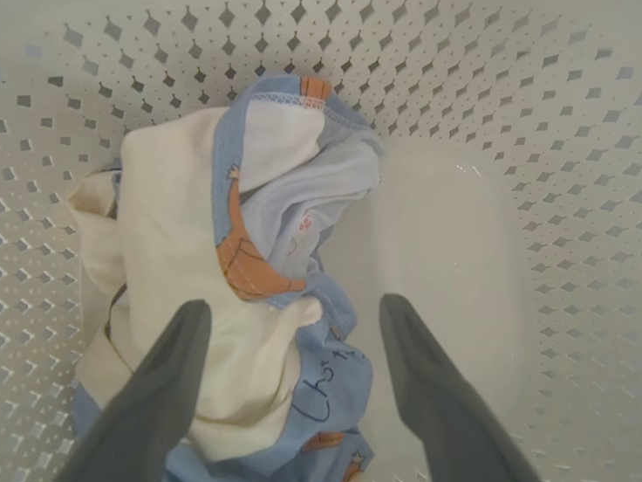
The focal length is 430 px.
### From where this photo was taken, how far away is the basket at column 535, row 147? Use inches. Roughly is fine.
~9 inches

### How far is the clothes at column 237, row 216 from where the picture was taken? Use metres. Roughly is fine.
~0.16 metres

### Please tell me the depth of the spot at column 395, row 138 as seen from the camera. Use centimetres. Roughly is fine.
~25 centimetres

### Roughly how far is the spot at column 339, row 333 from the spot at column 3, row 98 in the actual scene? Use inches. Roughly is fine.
~6 inches

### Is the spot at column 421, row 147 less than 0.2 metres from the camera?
Nope

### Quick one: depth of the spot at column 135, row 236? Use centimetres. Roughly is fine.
~17 centimetres

